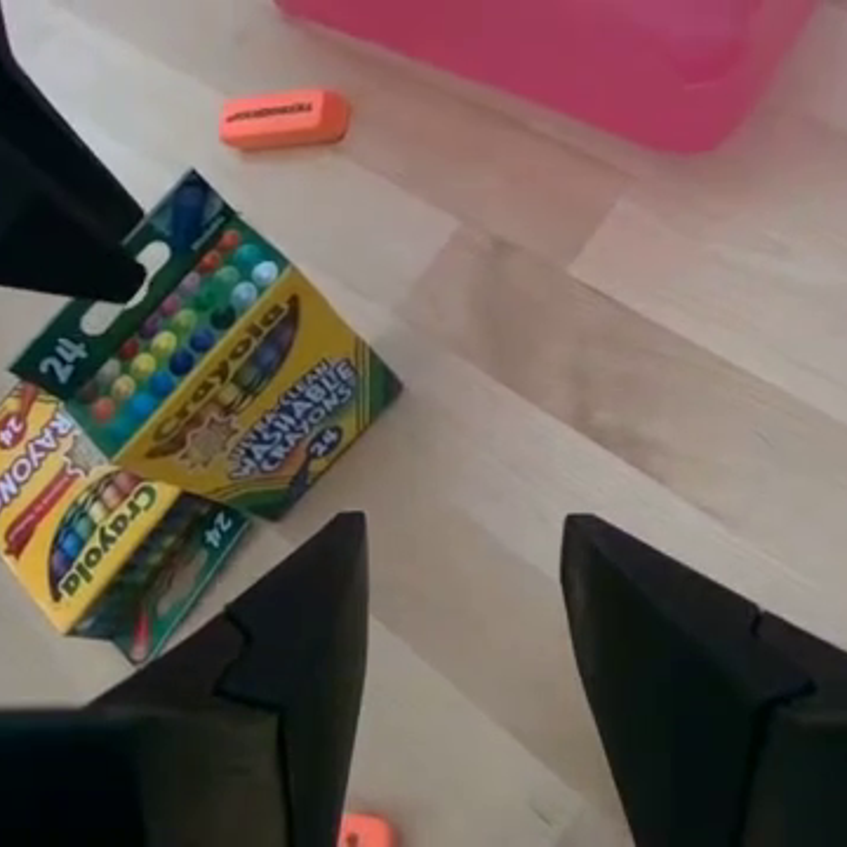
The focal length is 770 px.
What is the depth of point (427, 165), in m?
0.318
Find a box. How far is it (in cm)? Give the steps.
Position in the image: (227, 387)
Edge pixels: (123, 466), (302, 273)
Size in pixels = sqrt((302 - 123)^2 + (466 - 273)^2) = 263 px
Actual size ≈ 7.1 cm
Distance from the camera = focal length * actual size / size in pixels = 770 * 7.1 / 263 = 20.8 cm
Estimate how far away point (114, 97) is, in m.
0.391
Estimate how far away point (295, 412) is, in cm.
24.9
